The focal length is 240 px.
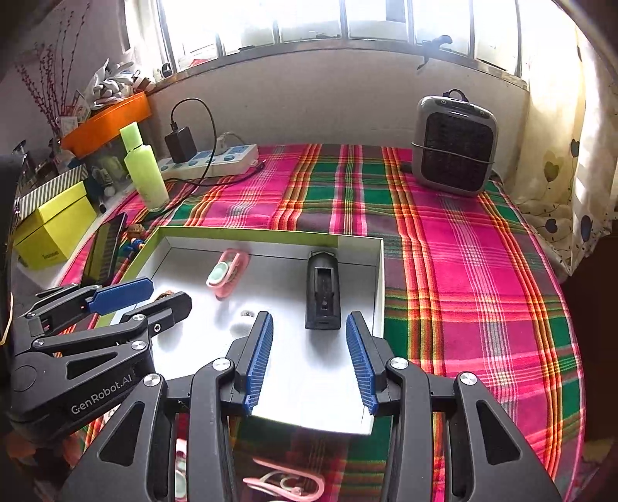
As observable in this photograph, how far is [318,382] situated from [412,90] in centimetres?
52.7

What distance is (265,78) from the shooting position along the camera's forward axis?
1.309 feet

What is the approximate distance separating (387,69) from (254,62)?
0.279 meters

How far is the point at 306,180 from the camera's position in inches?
13.09

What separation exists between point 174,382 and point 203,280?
6.40 inches

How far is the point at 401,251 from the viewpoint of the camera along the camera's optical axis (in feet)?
0.732

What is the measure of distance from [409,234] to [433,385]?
7.79 inches

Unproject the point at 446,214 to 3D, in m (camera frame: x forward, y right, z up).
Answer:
(0.258, 0.174, 0.056)

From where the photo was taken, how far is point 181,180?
0.365 meters

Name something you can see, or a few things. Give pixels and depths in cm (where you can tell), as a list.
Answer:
- pink case [228, 272]: 20.0 cm
- yellow box [54, 232]
- metal ring [247, 313]

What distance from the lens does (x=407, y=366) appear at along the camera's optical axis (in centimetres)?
7.5

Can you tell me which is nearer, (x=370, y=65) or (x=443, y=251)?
(x=443, y=251)

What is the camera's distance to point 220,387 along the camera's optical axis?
0.069m

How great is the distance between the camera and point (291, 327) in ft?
0.596

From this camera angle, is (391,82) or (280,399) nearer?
(280,399)

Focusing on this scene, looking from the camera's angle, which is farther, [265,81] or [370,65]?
[265,81]

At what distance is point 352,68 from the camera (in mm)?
360

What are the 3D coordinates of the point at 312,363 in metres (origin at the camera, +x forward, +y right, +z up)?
(0.161, 0.004, -0.075)
